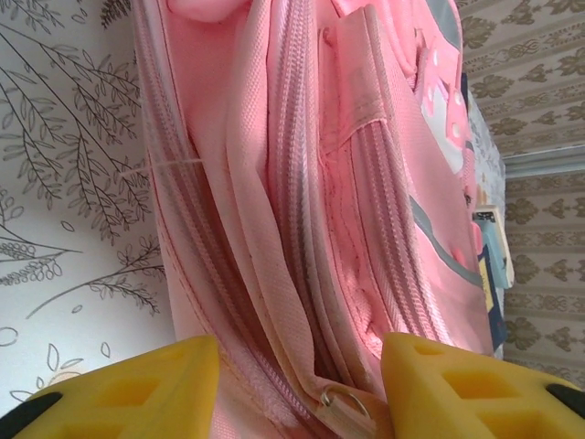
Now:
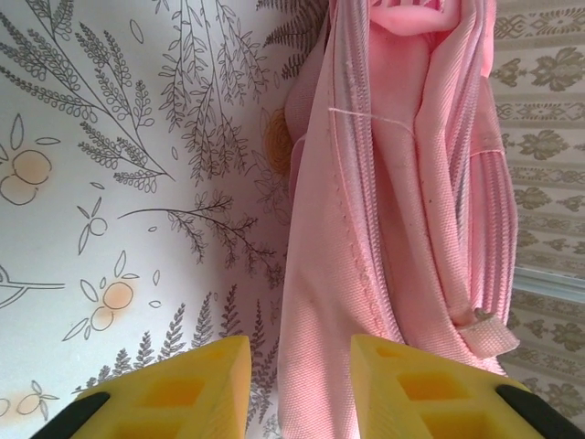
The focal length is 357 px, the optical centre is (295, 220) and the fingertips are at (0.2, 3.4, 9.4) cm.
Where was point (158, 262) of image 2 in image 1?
[101, 335]
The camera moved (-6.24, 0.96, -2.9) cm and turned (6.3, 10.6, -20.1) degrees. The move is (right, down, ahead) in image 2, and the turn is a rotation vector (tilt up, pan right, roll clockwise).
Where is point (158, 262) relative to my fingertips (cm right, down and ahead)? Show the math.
In image 1: (101, 335)
Lens distortion: small
With the camera's turn undone = (101, 335) rotated by (-6.3, -10.6, 20.1) degrees = (-46, 298)
Disparity in x = -46 - 158 = -204 px
Pixels from centre = -46 - 295 = -341 px
Depth = (focal length * move right - pixels from centre * move ahead) / disparity = (357 * (-6.24) - (-341) * (-2.9)) / (-204) = (-2227.68 - 988.9) / (-204) = -3216.58 / (-204) = 15.8 cm
Right of the camera = (x - centre x) * depth / focal length = (158 - 295) * 15.8 / 357 = -6.1 cm
Down from the camera = (y - centre y) * depth / focal length = (262 - 220) * 15.8 / 357 = 1.9 cm
Offset = (right, down, depth) - fingertips = (-6.1, 1.9, 15.8) - (0.2, 3.4, 9.4) = (-6.3, -1.5, 6.4) cm
Between the fingers? no
